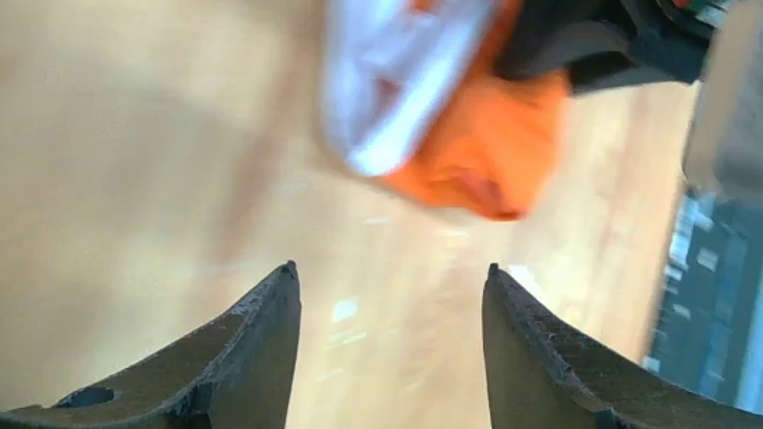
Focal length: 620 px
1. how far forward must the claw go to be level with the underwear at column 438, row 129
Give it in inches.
approximately 4.3in
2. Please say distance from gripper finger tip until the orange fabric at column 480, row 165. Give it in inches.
approximately 4.6in
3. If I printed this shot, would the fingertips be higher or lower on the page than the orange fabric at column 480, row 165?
lower
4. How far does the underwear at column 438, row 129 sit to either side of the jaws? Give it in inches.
0.7in right
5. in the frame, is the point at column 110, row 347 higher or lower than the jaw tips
lower
